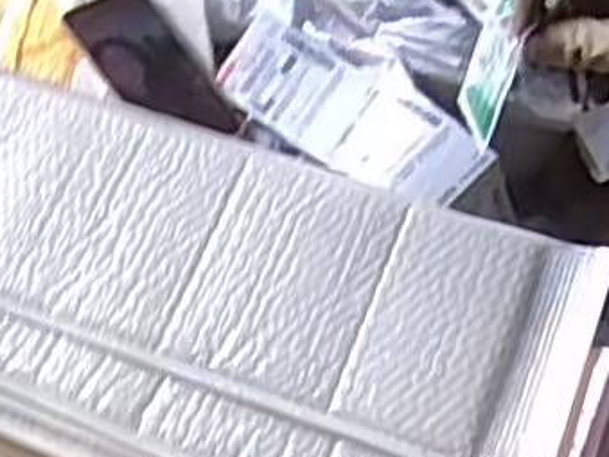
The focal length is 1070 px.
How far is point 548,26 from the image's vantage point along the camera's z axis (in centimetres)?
49.8

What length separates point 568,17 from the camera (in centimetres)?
49.3

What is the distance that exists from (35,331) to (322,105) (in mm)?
284

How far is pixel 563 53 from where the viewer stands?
0.500 m

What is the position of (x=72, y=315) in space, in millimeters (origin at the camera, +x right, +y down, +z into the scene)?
(-155, 59, 726)

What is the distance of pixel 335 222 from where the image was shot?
0.740m

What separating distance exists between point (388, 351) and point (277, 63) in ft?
0.895

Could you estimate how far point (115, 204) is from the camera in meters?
0.760

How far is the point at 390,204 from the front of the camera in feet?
2.436

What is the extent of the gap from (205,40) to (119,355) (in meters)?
0.287

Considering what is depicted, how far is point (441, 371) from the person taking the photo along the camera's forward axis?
689mm

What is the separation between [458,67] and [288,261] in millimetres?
224

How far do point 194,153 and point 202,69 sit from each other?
12.6cm

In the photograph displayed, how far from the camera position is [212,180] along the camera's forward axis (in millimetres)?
761

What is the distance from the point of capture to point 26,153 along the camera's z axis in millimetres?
783

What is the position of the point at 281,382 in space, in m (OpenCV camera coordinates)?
(-0.015, 0.101, 0.698)

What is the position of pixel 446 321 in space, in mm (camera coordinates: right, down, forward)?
(94, 61, 703)

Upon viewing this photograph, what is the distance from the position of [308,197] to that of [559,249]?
176 millimetres
